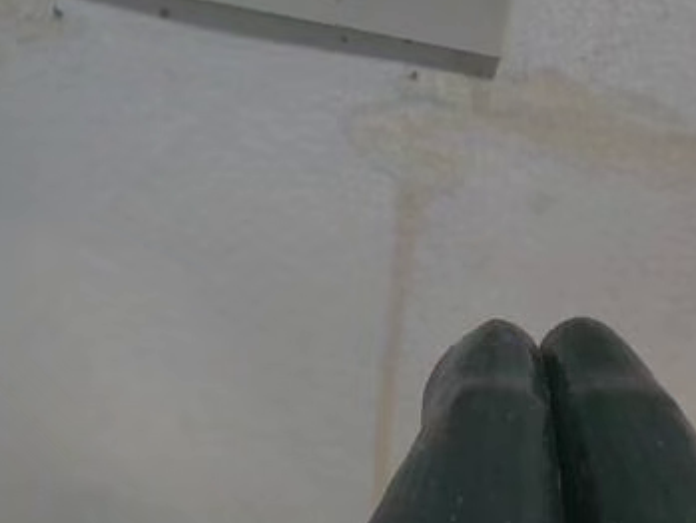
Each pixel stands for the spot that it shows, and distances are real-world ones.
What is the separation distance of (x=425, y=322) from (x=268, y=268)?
8.5 centimetres

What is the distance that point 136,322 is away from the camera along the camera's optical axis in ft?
1.528

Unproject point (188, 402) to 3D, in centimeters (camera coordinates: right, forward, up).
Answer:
(-9.0, 47.8, -8.1)

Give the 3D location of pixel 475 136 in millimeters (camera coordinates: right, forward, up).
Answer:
(57, 362, 56)

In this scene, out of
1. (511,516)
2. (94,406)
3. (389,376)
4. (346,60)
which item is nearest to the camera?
(511,516)

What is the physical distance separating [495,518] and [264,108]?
0.344 metres

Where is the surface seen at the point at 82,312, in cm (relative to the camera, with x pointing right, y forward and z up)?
(-14.5, 47.3, -2.9)

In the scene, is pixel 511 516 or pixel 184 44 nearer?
pixel 511 516

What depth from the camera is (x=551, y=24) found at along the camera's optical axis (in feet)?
1.089

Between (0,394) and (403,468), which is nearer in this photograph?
(403,468)

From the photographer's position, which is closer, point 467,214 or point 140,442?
point 467,214

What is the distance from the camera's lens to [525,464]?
0.064m

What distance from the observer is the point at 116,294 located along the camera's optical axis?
0.461 metres

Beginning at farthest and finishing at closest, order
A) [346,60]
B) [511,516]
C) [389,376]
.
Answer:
[389,376] > [346,60] > [511,516]

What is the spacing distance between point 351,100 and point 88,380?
0.240 m

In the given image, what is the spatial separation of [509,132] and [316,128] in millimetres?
90

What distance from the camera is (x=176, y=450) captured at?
1.627ft

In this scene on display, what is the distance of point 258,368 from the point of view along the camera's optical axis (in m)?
0.454

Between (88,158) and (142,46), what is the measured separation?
69mm

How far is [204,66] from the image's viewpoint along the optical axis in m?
0.389

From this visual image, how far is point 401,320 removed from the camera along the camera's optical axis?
16.28 inches

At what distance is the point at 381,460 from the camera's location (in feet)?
1.489

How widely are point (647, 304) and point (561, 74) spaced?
0.379 feet
